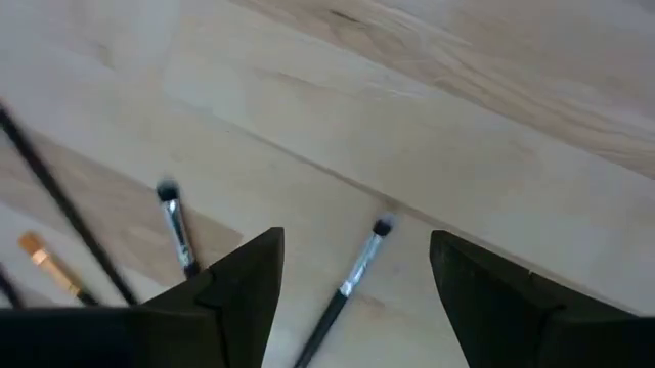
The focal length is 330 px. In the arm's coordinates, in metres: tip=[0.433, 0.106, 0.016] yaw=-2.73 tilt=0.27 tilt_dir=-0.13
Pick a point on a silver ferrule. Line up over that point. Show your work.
Silver ferrule: pixel (352, 275)
Spot straight below the gripper: (369, 217)
Gap right in the image ≈ -0.007 m
Gap up in the image ≈ -0.025 m
Image right, in the arm's axes = (cos(yaw), sin(yaw)) = (cos(-2.73), sin(-2.73)) = (-0.916, -0.400)
Image up, in the arm's axes = (-sin(yaw), cos(yaw)) = (0.400, -0.916)
Move = gap right * image right + gap up * image up = -0.007 * (-0.916, -0.400) + (-0.025) * (0.400, -0.916) = (-0.004, 0.026) m
New position = tip + move = (0.433, 0.106) + (-0.004, 0.026) = (0.429, 0.132) m
Distance to move = sqrt((-0.004)^2 + 0.026^2) = 0.026 m
Already lined up (within 0.02 m)? 0.026 >= 0.02, so no
